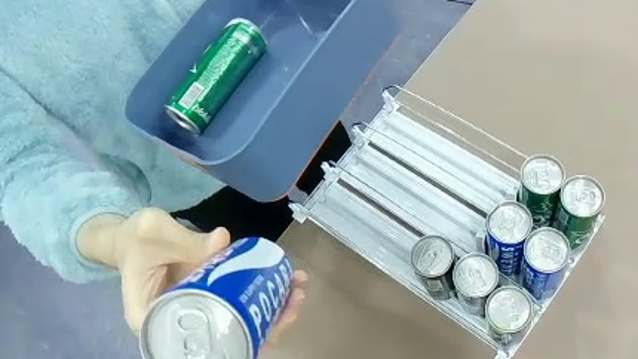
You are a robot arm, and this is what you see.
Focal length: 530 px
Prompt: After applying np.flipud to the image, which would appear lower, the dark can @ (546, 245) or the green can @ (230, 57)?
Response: The green can

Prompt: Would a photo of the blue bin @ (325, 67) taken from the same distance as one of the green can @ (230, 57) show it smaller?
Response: No

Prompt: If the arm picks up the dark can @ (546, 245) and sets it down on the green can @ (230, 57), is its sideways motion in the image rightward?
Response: No

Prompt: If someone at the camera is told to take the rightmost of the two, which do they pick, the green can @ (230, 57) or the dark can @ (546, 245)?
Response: The dark can

